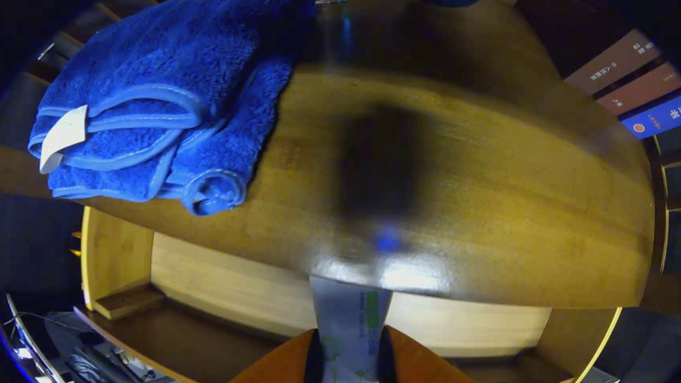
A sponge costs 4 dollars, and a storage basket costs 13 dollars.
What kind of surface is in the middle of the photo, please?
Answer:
It is a smooth, shiny brown surface that looks like wood.
How far from the camera would you say pixel 322,163 is? Answer in cm.
Answer:
About 12.5 centimetres from the camera.
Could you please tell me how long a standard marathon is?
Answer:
A standard marathon is 42.195 kilometres, or about 26.2 miles, long.
Can you tell if the desk near 474,195 is closer to the camera than the blue towel near 156,91? Return a boolean.
Answer:
false
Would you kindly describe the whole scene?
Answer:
A wrist or gripper camera looks down at a shiny brown wooden surface with a fluffy blue cloth at the upper left. Some book-like items with printed spines are at the right, and a lighter wooden compartment lies below the surface. Orange gripper parts appear at the bottom edge, around a pale object with a green patch.
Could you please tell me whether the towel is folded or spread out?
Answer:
It is folded.
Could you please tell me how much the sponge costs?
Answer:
The sponge costs 4 dollars.
